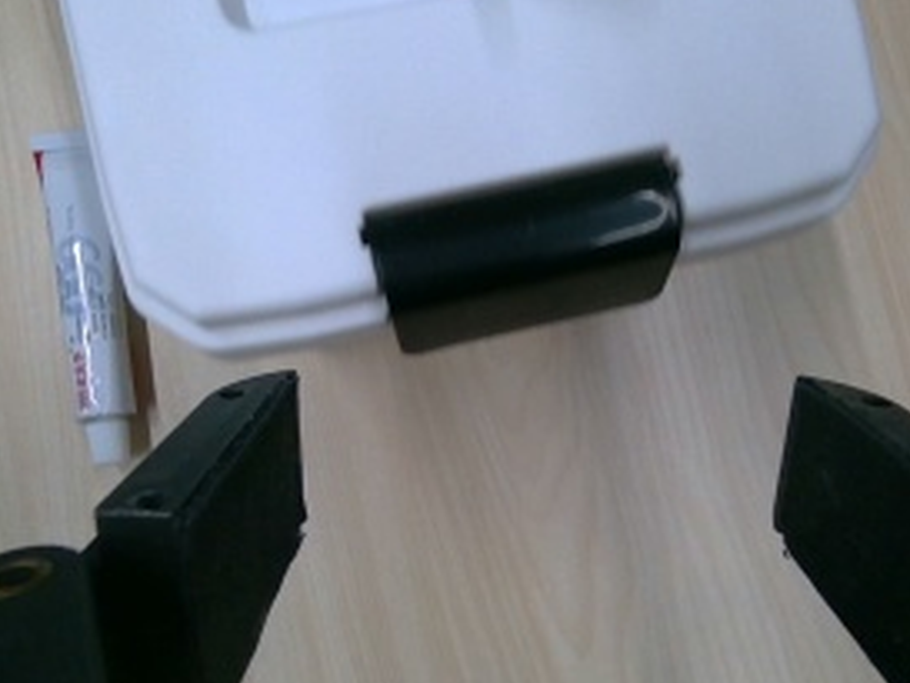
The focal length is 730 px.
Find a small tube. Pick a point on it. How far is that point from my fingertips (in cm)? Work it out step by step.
Where the fingertips would meet: pixel (525, 418), depth ≈ 11.2 cm
Small tube: pixel (85, 298), depth ≈ 27.5 cm
Ahead = object depth − fingertip depth = 27.5 − 11.2 = 16.3 cm
Right of the fingertips ≈ -15.5 cm
Down from the fingertips ≈ -3.4 cm
Straight-line distance = √(ahead² + right² + down²) = √(16.3² + (-15.5)² + (-3.4)²) = 22.7 cm
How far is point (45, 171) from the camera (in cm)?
28.7
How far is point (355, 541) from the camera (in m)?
0.29
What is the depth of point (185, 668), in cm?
7.0
